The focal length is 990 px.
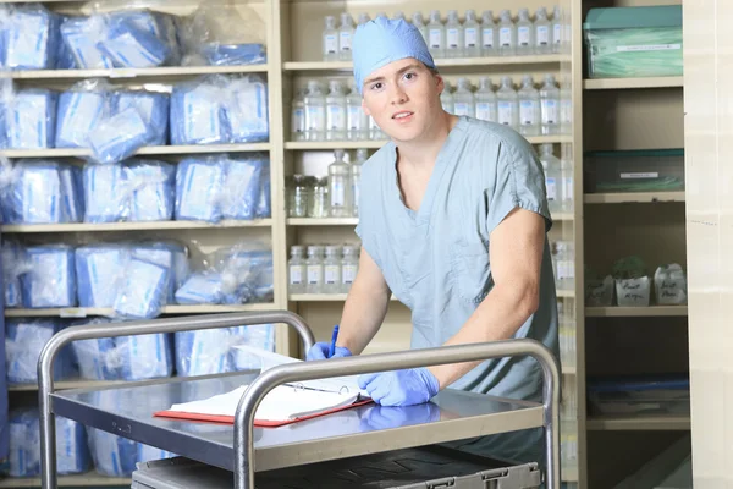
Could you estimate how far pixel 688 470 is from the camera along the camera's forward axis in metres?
3.52

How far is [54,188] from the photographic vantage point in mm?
3908

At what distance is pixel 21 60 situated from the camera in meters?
3.89

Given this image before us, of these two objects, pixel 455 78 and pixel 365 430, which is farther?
pixel 455 78

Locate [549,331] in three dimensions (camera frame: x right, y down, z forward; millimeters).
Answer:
(386, 185, 2104)

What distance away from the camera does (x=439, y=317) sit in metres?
2.06

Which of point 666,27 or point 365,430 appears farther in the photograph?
point 666,27

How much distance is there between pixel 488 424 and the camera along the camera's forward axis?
1.41 meters

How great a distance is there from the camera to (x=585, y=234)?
4.00 meters

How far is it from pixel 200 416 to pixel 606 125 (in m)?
2.88

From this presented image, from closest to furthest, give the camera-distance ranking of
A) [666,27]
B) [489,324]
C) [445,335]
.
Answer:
[489,324] < [445,335] < [666,27]

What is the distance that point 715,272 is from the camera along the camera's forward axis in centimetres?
139

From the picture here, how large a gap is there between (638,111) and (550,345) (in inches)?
82.0

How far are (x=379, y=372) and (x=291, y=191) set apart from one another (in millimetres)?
2504

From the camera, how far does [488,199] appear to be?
195 cm

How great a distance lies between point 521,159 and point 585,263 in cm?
208

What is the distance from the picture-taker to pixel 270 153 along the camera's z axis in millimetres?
3836

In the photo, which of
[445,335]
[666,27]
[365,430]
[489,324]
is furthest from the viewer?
[666,27]

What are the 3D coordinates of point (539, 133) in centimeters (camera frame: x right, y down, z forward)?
(65, -42, 377)

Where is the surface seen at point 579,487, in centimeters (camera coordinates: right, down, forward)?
(77, 88, 360)

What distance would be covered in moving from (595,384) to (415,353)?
257 centimetres

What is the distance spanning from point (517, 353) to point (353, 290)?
819 mm

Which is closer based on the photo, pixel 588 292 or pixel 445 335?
pixel 445 335
